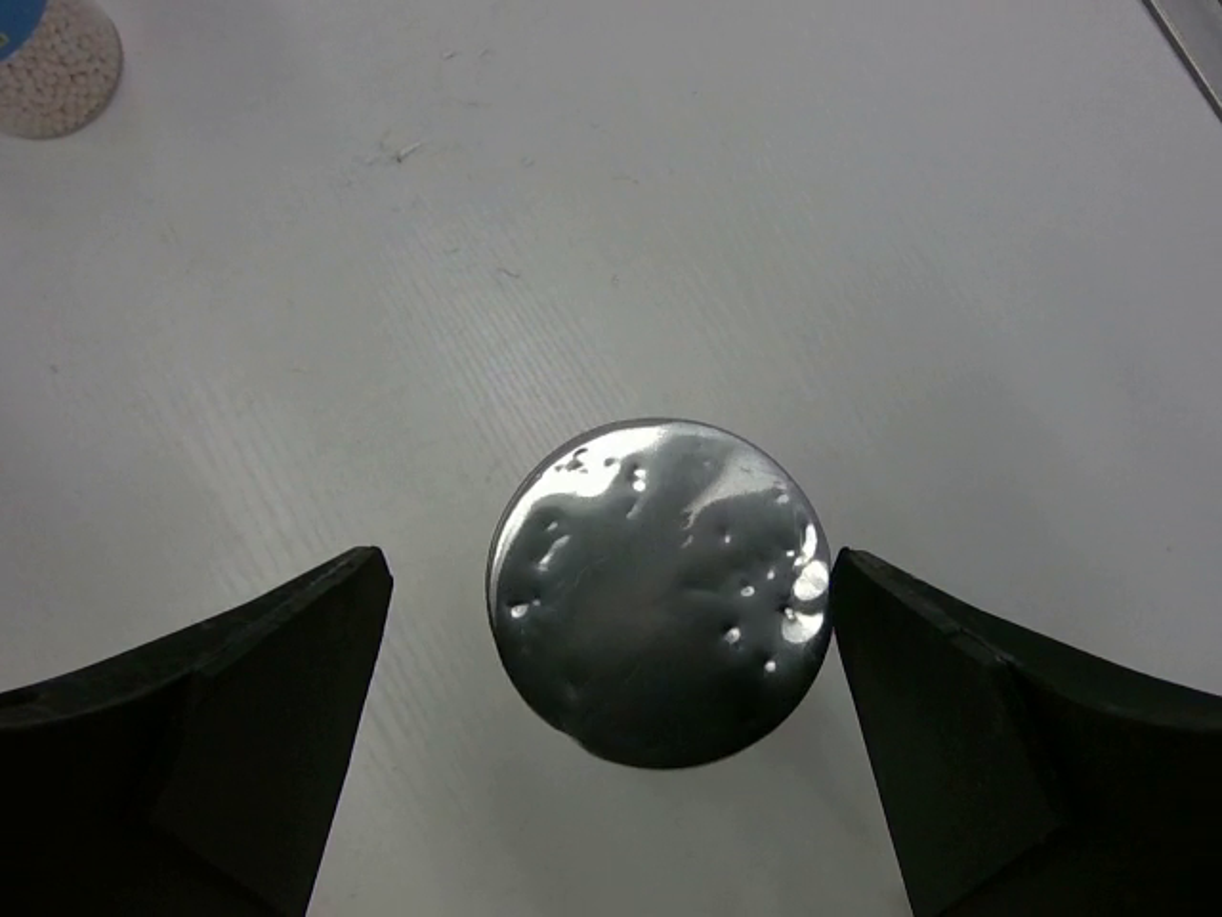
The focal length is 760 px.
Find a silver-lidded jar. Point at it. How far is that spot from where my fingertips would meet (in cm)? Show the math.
Where the fingertips would meet: pixel (604, 561), depth ~ 14.9 cm
Silver-lidded jar: pixel (659, 558), depth ~ 12.3 cm
Forward = object depth - fingertip depth = 12.3 - 14.9 = -2.6 cm
Right of the fingertips ~ 0.9 cm
Down from the fingertips ~ -0.4 cm
Total distance = sqrt(forward**2 + right**2 + down**2) = sqrt((-2.6)**2 + 0.9**2 + (-0.4)**2) = 2.8 cm
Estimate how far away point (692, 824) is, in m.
0.265
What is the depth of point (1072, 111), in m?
0.293
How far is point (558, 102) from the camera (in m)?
0.283
